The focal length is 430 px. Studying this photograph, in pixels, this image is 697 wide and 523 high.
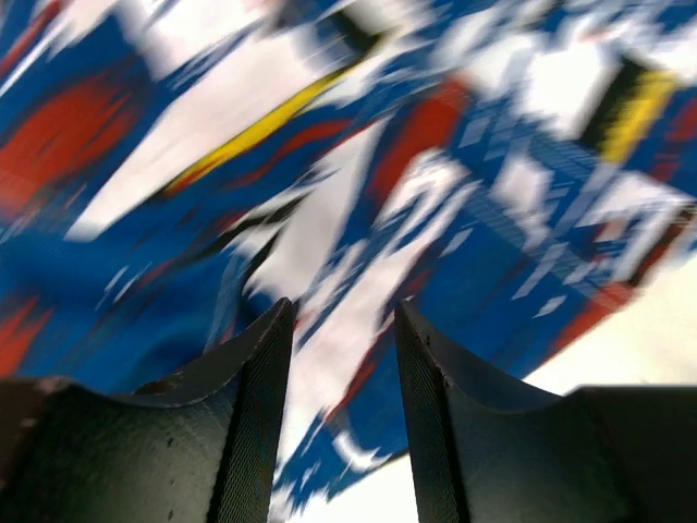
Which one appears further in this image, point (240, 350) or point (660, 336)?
point (660, 336)

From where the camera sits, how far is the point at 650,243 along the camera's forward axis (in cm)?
20.9

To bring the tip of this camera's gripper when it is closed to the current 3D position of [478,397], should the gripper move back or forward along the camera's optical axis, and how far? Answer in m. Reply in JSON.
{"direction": "back", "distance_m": 0.078}

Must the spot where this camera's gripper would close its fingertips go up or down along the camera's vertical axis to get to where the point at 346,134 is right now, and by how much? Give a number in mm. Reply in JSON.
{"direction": "up", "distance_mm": 82}

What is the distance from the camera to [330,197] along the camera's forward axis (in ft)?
0.741

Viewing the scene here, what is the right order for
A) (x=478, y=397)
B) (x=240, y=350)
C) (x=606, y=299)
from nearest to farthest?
(x=478, y=397) → (x=240, y=350) → (x=606, y=299)

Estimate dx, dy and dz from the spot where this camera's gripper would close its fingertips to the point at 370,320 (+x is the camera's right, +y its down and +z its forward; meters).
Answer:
(0.014, 0.016, 0.092)

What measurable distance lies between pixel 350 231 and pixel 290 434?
0.439ft

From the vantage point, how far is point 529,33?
193 millimetres

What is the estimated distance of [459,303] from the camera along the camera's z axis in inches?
9.19

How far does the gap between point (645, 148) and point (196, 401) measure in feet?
0.729

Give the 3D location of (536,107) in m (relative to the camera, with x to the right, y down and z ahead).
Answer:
(0.089, -0.073, 0.201)

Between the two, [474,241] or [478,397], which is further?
[474,241]

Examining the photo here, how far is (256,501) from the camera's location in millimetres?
90

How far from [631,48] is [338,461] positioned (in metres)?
0.264

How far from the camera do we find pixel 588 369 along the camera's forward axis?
234 millimetres

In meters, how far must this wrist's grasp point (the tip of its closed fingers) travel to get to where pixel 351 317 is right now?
0.094

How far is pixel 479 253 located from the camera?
0.225 metres

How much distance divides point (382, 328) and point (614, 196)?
0.135 m

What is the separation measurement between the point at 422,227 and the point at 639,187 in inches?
4.15

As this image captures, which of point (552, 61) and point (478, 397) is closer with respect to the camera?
point (478, 397)

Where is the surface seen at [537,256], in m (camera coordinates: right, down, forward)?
(0.097, -0.002, 0.221)

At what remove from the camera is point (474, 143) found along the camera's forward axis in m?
0.211

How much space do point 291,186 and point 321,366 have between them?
0.102 metres

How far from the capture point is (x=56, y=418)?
1.32 inches

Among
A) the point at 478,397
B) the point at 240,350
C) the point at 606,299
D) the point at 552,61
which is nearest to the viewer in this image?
the point at 478,397

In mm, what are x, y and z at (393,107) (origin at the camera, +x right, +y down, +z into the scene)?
(22, -76, 212)
